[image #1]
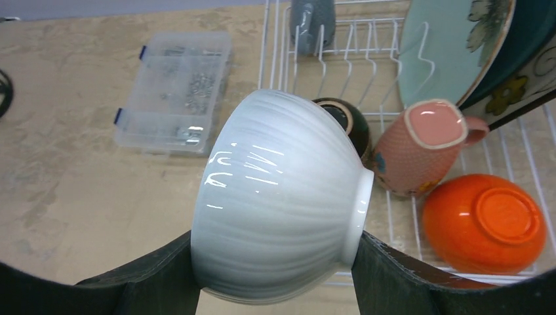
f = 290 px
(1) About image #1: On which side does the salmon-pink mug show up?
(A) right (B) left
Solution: A
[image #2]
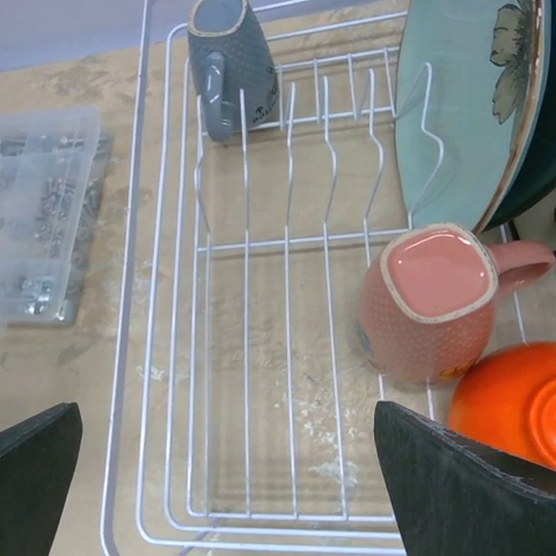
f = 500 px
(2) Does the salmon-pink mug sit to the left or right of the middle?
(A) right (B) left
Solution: A
